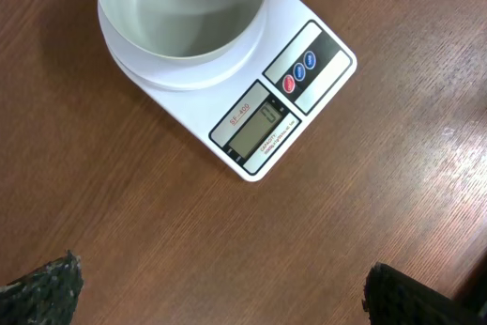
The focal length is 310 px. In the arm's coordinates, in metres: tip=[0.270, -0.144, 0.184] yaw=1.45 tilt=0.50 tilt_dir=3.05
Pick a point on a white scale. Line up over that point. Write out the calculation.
White scale: at (245, 99)
Where the gripper would land: (230, 214)
Error right in the image: about 0.012 m
Error up in the image: about 0.104 m
Image right, in the arm's axes = (cos(yaw), sin(yaw)) = (cos(1.45), sin(1.45)) = (0.121, 0.993)
Image up, in the arm's axes = (-sin(yaw), cos(yaw)) = (-0.993, 0.121)
Move = error right * image right + error up * image up = 0.012 * (0.121, 0.993) + 0.104 * (-0.993, 0.121) = (-0.102, 0.025) m
Goal = tip + move = (0.270, -0.144) + (-0.102, 0.025) = (0.168, -0.119) m
Distance to move = sqrt((-0.102)^2 + 0.025^2) = 0.105 m
Lined up to begin with (within 0.02 m)? 0.105 >= 0.02, so no
